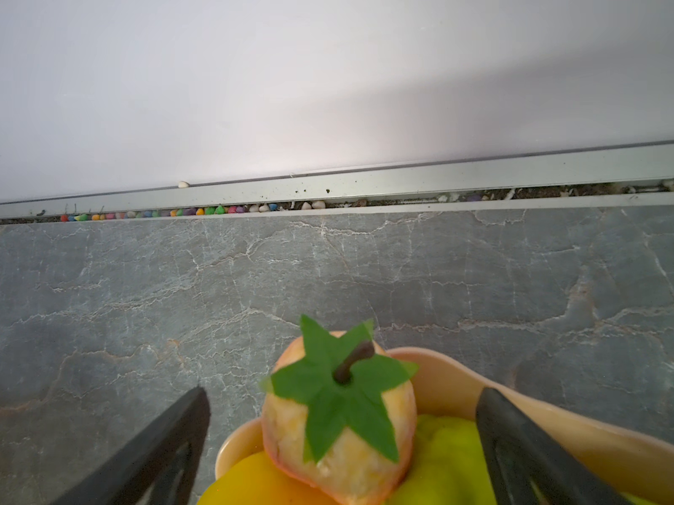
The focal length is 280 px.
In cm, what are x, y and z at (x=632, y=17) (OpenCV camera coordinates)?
(12.0, -9.0, 11.1)

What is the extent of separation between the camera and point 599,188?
7.30 inches

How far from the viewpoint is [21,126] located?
0.23 m

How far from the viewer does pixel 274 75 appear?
0.16 metres

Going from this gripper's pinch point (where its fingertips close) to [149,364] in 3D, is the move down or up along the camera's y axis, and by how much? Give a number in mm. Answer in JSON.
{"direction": "down", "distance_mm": 45}

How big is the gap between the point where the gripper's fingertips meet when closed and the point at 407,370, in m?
0.03

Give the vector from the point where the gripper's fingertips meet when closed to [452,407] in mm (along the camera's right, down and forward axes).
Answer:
(50, 16, 30)

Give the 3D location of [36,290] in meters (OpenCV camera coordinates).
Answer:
(-0.344, 0.040, 0.330)

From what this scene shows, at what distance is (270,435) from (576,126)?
0.759ft

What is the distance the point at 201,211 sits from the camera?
29.7cm

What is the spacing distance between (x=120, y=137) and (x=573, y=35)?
0.31 meters

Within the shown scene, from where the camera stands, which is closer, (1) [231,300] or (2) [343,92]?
(2) [343,92]

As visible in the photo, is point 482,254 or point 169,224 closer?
point 482,254

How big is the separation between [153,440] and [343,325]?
142mm

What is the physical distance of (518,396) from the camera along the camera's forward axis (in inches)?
4.77

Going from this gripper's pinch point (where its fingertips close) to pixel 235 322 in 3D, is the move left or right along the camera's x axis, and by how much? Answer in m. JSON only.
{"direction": "left", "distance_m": 0.083}

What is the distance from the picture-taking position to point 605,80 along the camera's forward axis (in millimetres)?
142

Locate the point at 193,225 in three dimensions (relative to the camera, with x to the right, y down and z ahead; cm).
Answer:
(-13.6, -2.4, 26.9)

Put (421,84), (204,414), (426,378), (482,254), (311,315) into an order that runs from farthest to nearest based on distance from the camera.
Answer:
(311,315) > (482,254) > (421,84) > (426,378) > (204,414)

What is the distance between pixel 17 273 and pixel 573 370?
55.2 cm

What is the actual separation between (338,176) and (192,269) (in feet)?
0.51

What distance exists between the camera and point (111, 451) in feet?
0.82

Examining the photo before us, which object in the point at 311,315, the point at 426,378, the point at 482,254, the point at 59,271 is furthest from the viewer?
the point at 59,271

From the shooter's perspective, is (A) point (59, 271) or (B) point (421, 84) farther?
(A) point (59, 271)

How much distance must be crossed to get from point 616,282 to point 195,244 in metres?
0.31

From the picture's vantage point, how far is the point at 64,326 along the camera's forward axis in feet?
0.99

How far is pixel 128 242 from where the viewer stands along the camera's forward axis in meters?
0.29
